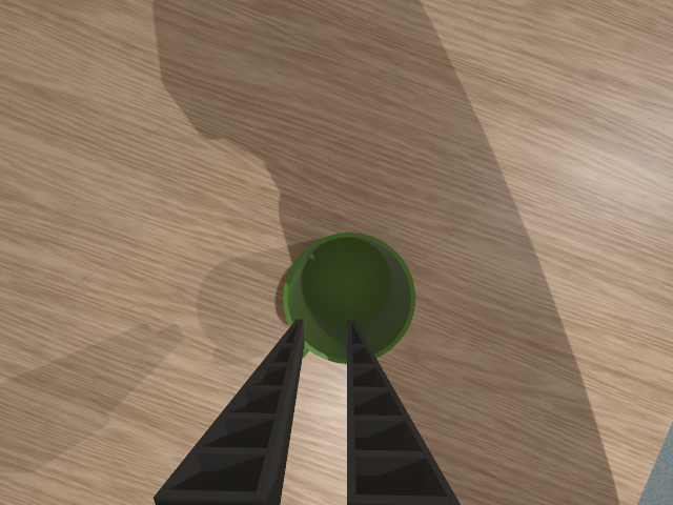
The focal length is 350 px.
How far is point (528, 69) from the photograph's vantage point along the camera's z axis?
1.004 feet

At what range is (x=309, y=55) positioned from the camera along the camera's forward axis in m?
0.307

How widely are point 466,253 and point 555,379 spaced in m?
0.142

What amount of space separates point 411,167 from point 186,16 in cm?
23.9

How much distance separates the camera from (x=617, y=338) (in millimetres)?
316

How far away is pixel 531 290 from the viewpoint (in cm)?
31.5

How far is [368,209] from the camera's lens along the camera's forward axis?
31.3 centimetres

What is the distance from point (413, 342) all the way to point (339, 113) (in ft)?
0.711

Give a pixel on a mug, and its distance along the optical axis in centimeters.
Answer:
(349,294), 31.2 centimeters

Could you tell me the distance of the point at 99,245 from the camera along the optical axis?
31.6 centimetres

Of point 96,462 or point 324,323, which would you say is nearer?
point 324,323

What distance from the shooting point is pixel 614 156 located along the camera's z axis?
309 mm

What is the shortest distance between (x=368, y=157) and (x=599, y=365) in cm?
28.3

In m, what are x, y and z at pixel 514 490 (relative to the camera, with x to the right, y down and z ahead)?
(0.165, 0.221, 0.323)

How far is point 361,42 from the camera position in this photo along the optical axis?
30.6 cm

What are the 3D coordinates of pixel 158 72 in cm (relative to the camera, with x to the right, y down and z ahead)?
(-15.8, -16.0, 30.9)
